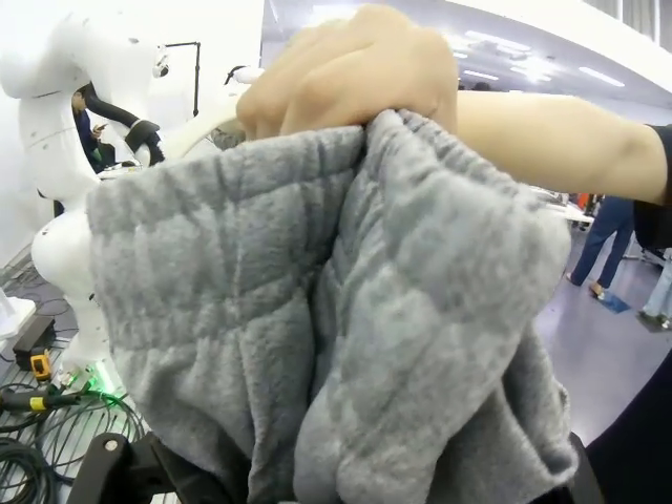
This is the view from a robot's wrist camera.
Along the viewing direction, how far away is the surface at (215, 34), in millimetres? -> 3210 millimetres
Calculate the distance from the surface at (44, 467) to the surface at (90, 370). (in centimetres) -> 23.7 centimetres
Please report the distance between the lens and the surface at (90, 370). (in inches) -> 25.1 inches
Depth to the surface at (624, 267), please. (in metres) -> 3.575 metres
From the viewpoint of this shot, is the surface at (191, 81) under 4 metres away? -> yes
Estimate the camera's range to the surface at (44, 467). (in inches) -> 17.6 inches
